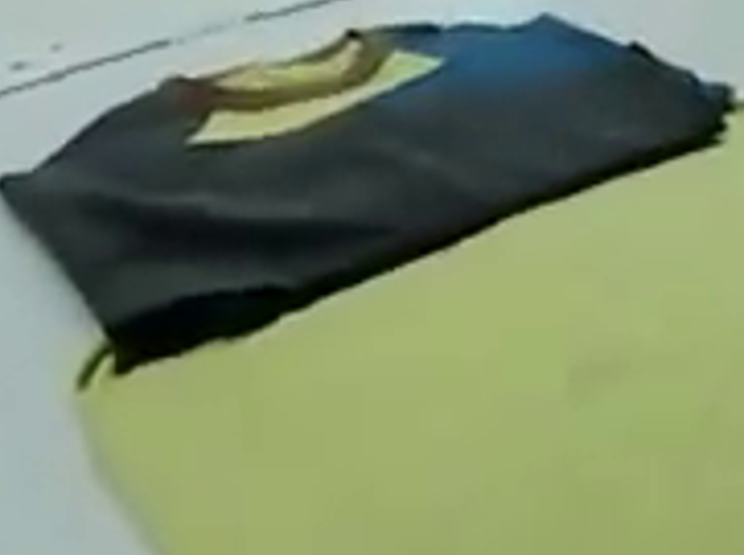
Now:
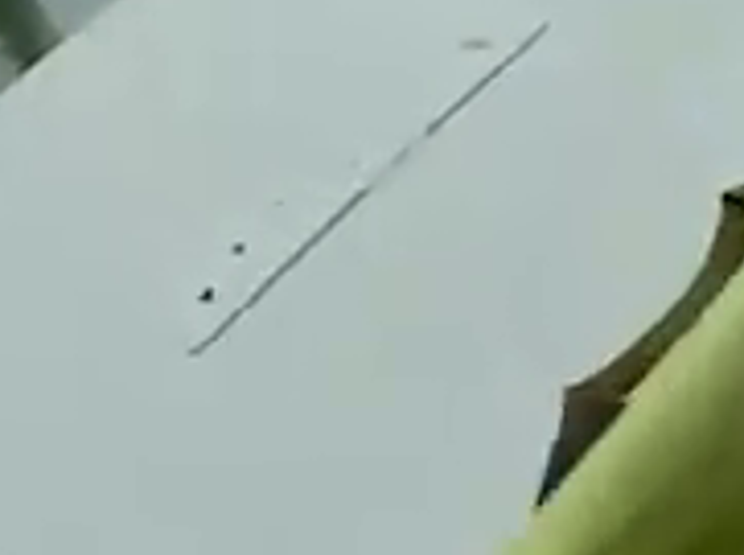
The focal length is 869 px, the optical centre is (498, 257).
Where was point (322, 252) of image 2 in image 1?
[115, 64]
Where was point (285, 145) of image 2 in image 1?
[136, 3]
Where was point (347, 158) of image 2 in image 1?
[175, 19]
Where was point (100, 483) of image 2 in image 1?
out of view
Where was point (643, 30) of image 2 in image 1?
[454, 4]
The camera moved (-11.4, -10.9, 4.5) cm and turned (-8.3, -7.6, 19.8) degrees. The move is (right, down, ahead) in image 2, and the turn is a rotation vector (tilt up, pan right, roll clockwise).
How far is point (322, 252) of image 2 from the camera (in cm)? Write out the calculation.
In image 1: (115, 64)
Lens distortion: too large to triangulate
Depth by eye ≈ 44.7 cm
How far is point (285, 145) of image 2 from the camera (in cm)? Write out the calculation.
In image 1: (136, 3)
Lens distortion: too large to triangulate
Depth by eye ≈ 53.6 cm
